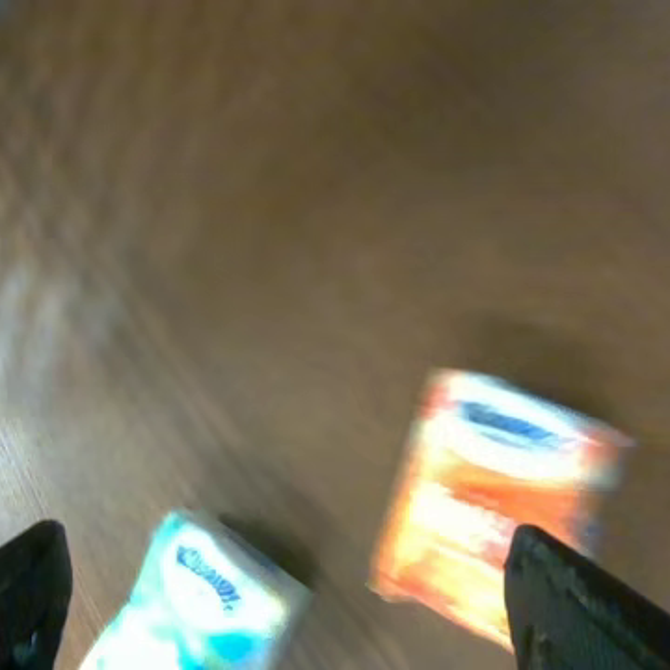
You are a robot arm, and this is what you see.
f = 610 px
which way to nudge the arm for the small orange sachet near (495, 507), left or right right
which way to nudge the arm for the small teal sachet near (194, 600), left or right left
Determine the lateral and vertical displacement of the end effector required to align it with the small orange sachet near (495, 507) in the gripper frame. right: 6.0 centimeters, then down: 4.6 centimeters
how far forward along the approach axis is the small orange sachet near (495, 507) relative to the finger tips about 6.5 centimeters
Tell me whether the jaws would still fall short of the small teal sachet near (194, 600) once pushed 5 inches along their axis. nope
